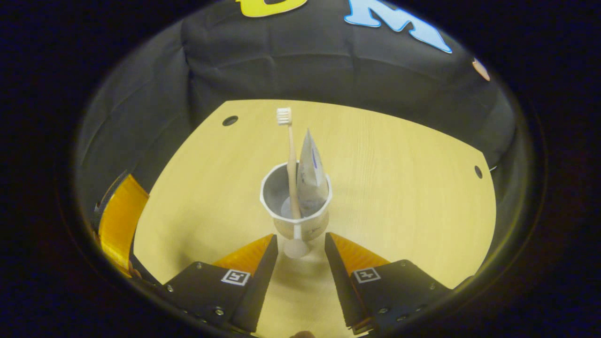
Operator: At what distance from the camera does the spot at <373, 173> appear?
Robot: ~12.4 in.
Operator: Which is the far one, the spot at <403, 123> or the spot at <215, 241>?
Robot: The spot at <403, 123>.
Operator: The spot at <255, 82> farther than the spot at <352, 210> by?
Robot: ~8.8 in.
